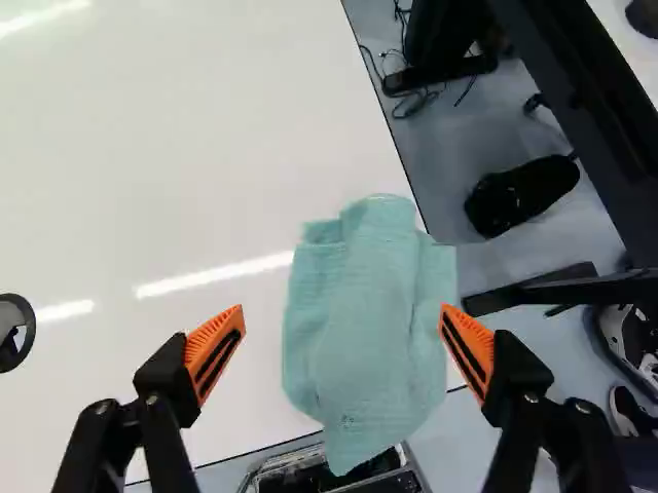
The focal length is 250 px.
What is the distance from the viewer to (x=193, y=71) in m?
0.328

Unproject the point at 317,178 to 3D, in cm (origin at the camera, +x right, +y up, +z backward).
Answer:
(-2.5, 9.5, -29.8)

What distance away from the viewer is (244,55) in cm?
33.3

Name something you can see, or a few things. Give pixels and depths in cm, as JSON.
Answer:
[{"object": "green towel", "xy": [360, 329], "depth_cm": 21.1}]

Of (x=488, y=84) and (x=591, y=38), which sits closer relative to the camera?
(x=591, y=38)

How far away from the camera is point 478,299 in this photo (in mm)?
1034

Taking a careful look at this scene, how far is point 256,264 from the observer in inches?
10.90

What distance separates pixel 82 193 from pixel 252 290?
248mm

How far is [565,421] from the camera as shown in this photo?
0.097 metres

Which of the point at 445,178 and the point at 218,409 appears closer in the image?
the point at 218,409

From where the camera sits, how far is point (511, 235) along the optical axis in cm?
112.3

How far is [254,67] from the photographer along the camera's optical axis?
0.329 m

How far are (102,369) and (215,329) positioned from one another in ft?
0.741

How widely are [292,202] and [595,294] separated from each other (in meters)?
0.843

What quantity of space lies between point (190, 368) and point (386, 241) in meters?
0.176

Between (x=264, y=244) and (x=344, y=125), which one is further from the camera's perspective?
(x=344, y=125)

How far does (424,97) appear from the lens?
127.0cm

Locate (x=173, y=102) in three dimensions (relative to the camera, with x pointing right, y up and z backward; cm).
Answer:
(-21.6, 20.3, -31.8)
